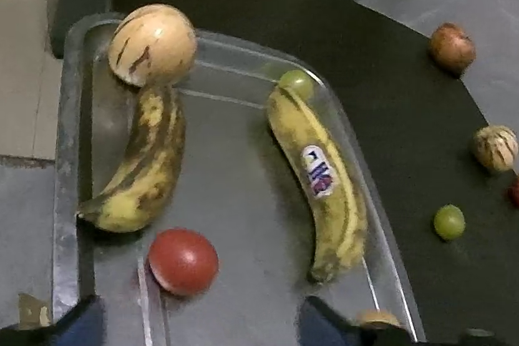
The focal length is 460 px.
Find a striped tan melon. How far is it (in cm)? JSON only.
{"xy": [152, 44], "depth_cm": 25.5}
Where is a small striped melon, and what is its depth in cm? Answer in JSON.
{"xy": [495, 147], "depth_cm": 40.3}
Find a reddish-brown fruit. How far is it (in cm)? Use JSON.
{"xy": [453, 47], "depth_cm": 51.1}
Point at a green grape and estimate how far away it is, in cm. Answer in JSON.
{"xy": [450, 222], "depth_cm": 31.7}
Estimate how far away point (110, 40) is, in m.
0.269
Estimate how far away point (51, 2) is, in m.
1.312
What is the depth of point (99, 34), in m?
0.288
